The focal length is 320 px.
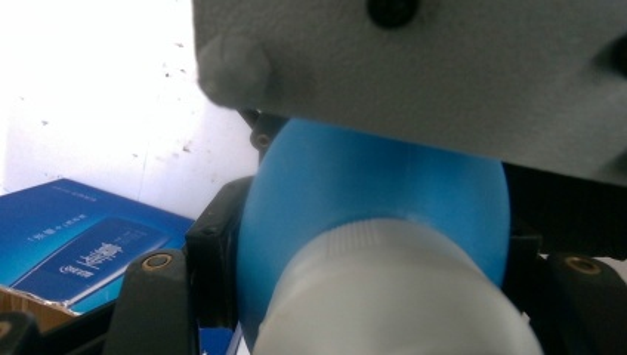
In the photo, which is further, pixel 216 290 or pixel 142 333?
pixel 216 290

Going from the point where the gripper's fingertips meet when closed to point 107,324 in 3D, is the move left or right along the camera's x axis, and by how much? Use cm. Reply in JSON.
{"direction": "left", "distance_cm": 5.3}

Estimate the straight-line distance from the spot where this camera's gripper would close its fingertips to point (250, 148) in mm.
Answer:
239

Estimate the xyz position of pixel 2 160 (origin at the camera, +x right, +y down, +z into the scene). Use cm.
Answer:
(-34.7, -1.9, 35.5)

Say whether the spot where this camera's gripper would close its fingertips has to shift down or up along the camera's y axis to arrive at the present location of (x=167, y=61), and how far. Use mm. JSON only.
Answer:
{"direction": "up", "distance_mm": 123}

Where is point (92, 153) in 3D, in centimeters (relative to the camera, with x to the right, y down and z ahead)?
(-24.1, -2.7, 34.7)

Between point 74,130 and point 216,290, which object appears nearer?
point 216,290

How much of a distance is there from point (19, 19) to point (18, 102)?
82mm

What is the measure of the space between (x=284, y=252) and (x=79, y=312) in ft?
0.68

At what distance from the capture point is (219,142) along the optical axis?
33.7cm

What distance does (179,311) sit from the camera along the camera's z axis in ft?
0.19

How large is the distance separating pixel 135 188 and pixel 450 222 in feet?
1.20

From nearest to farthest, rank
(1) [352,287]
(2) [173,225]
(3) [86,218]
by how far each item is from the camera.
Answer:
(1) [352,287], (3) [86,218], (2) [173,225]

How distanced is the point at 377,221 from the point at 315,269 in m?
0.02

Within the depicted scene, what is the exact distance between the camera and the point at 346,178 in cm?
6.8

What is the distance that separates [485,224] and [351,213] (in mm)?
32

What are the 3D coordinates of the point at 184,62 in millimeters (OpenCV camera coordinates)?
(-129, -114, 317)

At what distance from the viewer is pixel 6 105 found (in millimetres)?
339

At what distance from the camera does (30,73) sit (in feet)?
1.08

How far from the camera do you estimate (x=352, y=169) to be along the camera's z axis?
6.8cm

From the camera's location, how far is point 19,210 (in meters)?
0.28

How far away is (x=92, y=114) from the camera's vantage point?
336mm

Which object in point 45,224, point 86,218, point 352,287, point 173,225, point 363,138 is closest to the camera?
point 352,287

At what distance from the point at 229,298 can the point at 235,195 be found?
2.9 centimetres

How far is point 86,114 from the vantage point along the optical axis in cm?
33.6

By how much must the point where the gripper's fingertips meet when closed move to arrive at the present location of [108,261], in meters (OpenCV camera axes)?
(-0.174, 0.059, 0.142)

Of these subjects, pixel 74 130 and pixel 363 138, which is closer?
pixel 363 138
